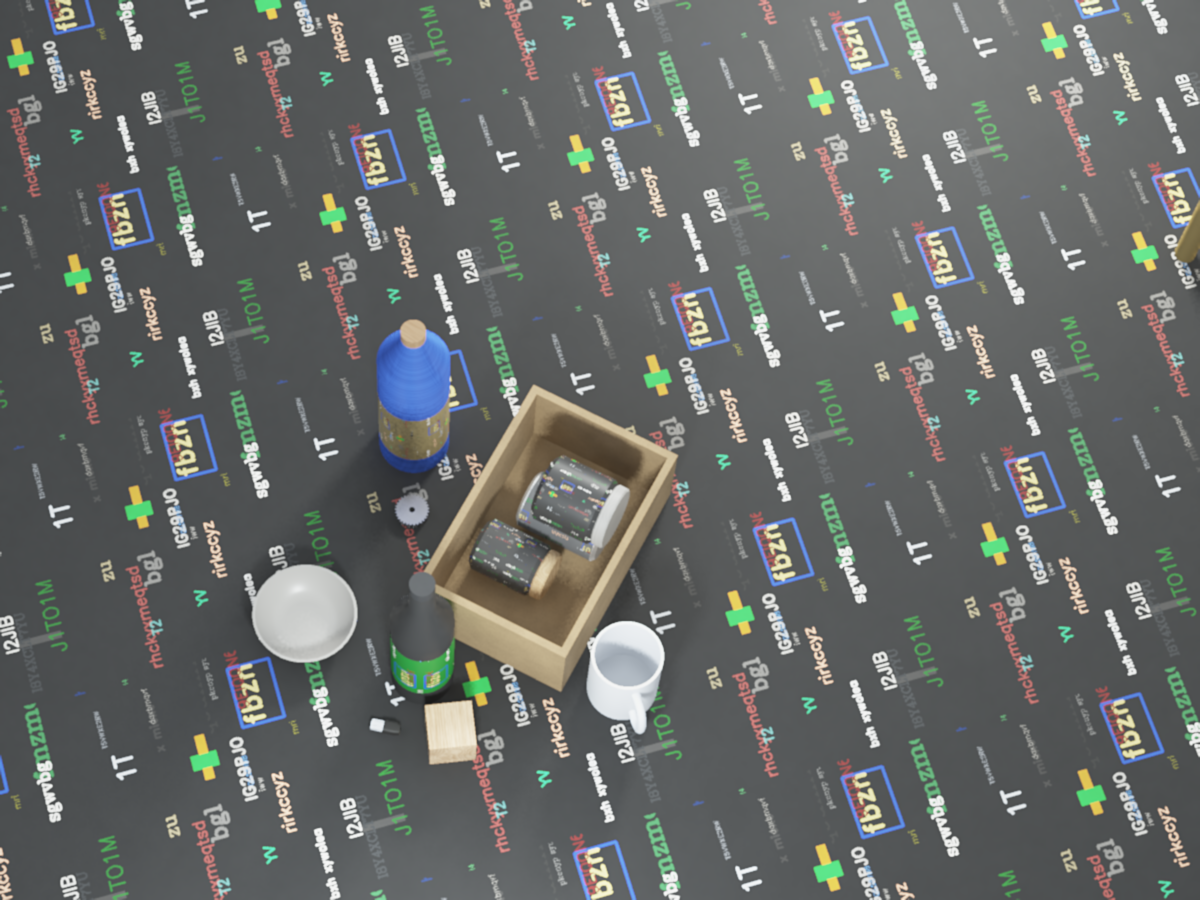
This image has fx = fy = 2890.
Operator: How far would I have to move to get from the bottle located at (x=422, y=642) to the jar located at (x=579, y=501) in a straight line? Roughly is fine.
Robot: 1 ft
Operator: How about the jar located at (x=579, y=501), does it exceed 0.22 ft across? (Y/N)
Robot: Y
